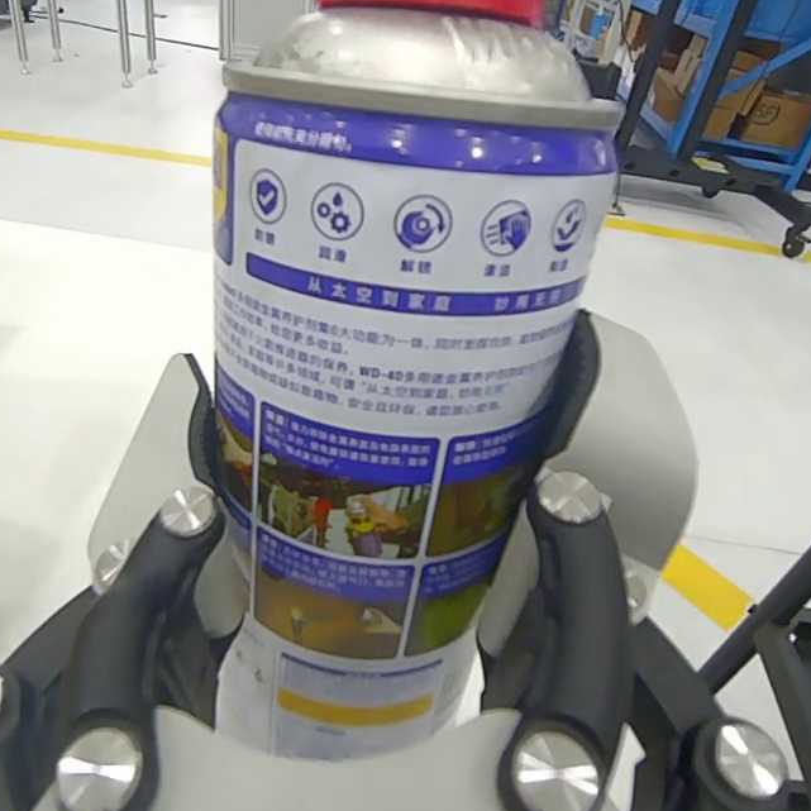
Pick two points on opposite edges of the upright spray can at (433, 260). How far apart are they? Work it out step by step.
Actual size ≈ 5.4 cm
Edges: (214, 260), (591, 260)
Size in the image = 591 − 214 = 377 px
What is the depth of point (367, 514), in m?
0.091
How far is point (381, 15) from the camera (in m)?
0.075
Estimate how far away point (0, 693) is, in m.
0.070
